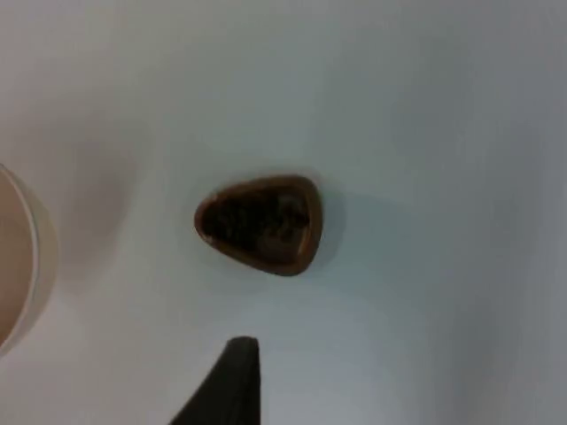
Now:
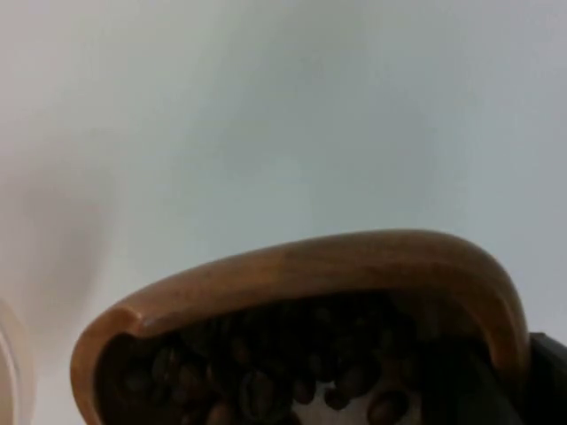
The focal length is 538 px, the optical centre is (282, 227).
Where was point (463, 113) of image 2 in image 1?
[480, 29]
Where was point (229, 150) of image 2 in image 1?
[256, 81]
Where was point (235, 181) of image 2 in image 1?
[262, 109]
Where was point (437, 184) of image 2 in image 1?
[455, 98]
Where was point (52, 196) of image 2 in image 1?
[107, 131]
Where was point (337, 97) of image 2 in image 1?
[356, 25]
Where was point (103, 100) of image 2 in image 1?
[148, 46]
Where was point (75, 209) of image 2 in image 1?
[126, 141]
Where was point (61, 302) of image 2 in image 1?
[114, 221]
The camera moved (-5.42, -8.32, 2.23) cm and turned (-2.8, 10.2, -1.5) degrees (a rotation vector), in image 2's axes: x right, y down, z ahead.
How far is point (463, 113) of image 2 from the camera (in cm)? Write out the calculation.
Same point in image 1: (480, 29)
Lens distortion: small
Without the rotation = (480, 29) rotated by (2.8, -10.2, 1.5) degrees = (385, 13)
Parallax in y = 13 − 113 = -100 px
Pixels from centre = 13 − 227 = -214 px
Depth = (focal length × move down − pixels from centre × move ahead) ÷ parallax = (538 × (-8.32) − (-214) × 2.23) ÷ (-100) = (-4476.16 − (-477.22)) ÷ (-100) = -3998.94 ÷ (-100) = 40.0 cm
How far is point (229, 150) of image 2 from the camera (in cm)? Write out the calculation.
Same point in image 1: (256, 81)
Lens distortion: small
Without the rotation = (256, 81) rotated by (2.8, -10.2, 1.5) degrees = (161, 46)
Parallax in y = 46 − 150 = -104 px
Pixels from centre = 46 − 227 = -181 px
Depth = (focal length × move down − pixels from centre × move ahead) ÷ parallax = (538 × (-8.32) − (-181) × 2.23) ÷ (-104) = (-4476.16 − (-403.63)) ÷ (-104) = -4072.53 ÷ (-104) = 39.2 cm
